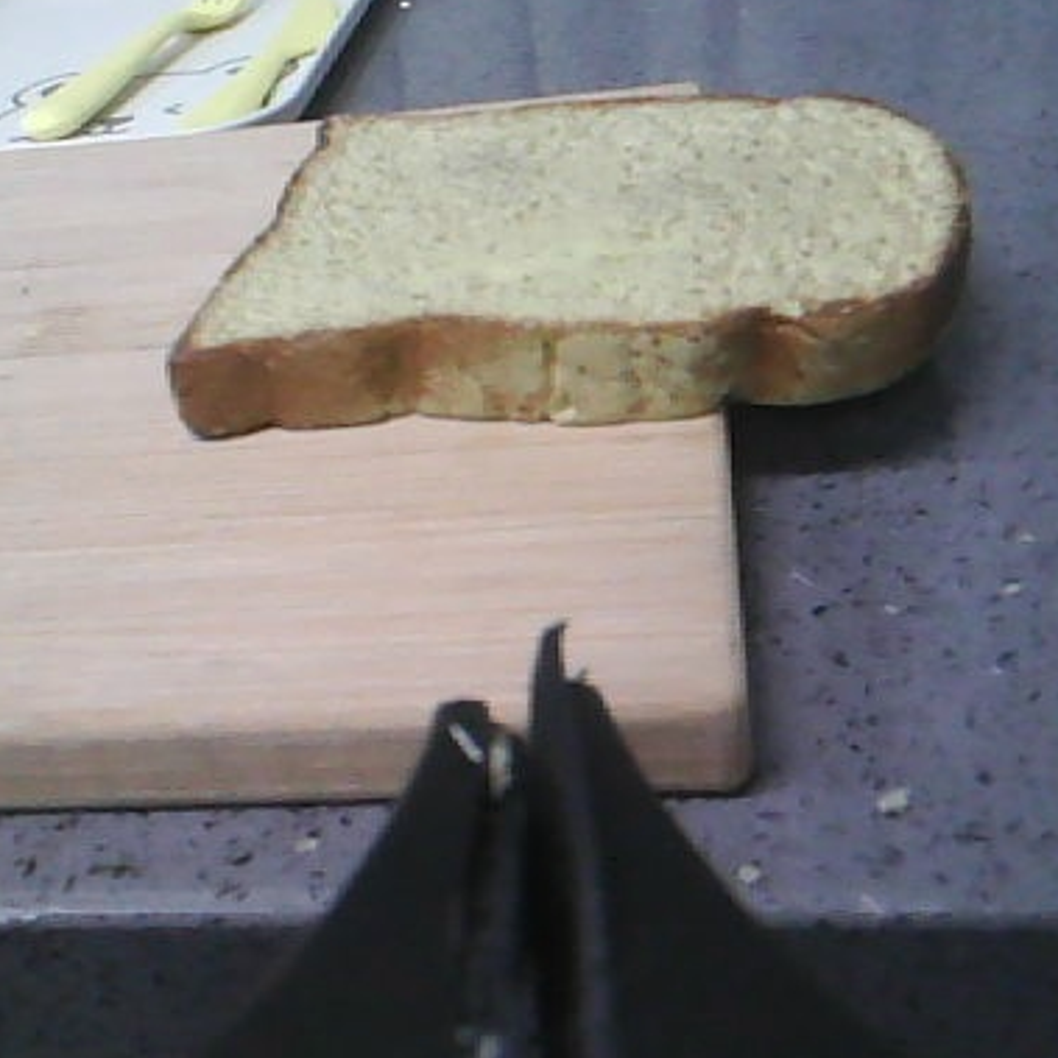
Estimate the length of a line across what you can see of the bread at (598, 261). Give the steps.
Physical span ≈ 14.0 cm
Edge pixels: (226, 275), (968, 248)
Apparent span = √((968 - 226)² + (275 - 248)²) = 742 px
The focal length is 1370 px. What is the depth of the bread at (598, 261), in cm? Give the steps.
Distance from the camera = focal length · physical span / apparent span = 1370 · 14.0 / 742 = 25.8 cm
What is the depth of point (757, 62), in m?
0.437
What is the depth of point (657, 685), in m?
0.185
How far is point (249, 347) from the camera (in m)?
0.246
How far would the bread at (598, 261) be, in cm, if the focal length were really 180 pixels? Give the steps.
Distance from the camera = focal length · physical span / apparent span = 180 · 14.0 / 742 = 3.4 cm
